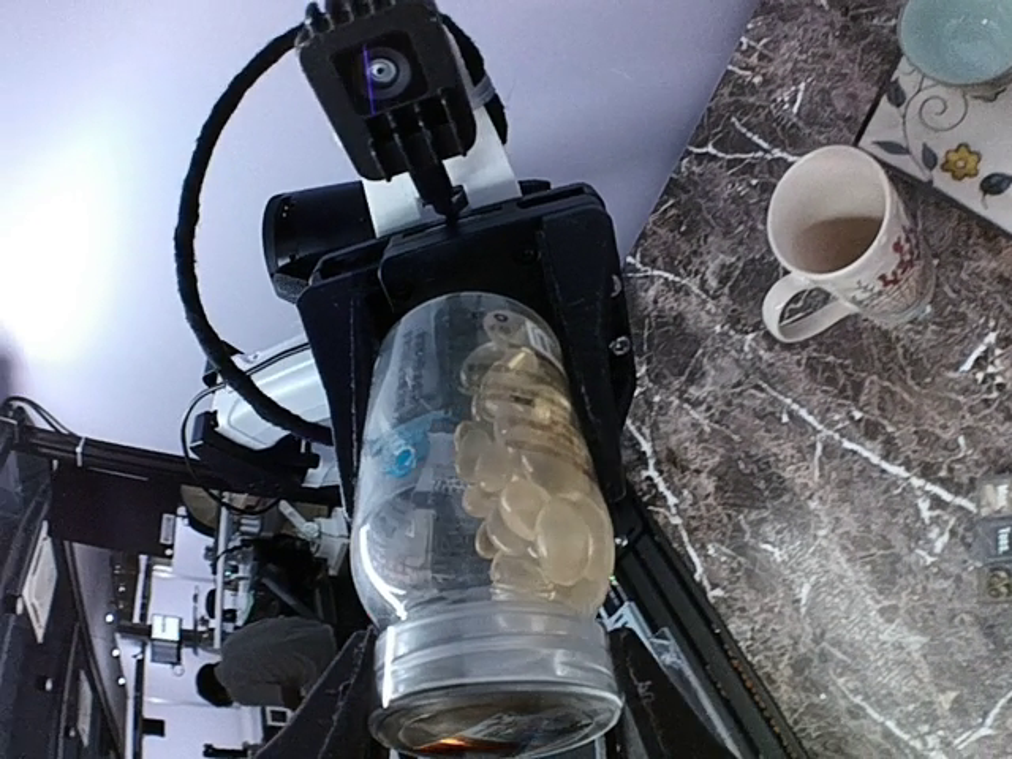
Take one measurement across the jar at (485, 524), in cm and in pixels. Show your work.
Real size ≈ 4.6 cm
Edges: (353, 530), (609, 520)
Size in the image = √((609 - 353)² + (530 - 520)²) = 256 px
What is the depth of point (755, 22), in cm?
50.1
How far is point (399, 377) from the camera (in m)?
0.115
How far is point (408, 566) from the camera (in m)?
0.081
